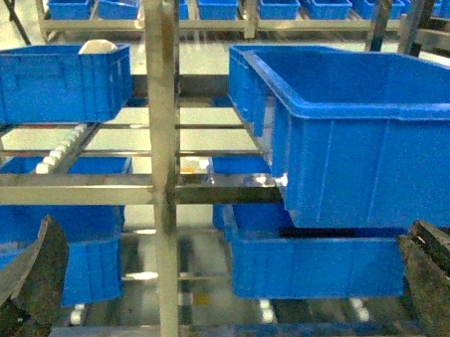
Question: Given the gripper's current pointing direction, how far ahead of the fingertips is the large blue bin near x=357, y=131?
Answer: 33.8cm

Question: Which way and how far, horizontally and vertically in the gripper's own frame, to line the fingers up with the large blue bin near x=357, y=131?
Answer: right by 17.2cm, down by 15.2cm

